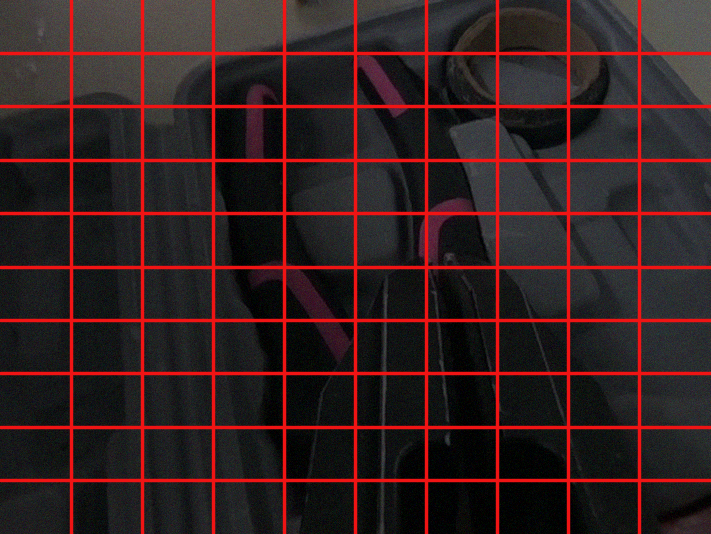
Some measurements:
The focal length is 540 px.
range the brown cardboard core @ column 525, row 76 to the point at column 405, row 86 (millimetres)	33
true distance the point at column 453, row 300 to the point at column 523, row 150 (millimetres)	60
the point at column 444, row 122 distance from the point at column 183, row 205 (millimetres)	66
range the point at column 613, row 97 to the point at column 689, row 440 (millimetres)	85
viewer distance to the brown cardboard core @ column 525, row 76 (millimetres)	140
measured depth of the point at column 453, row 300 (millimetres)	82
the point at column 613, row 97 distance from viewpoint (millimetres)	133
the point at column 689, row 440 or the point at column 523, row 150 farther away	point at column 523, row 150
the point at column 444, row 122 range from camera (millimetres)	134
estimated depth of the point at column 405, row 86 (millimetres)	136
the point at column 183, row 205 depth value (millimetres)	126
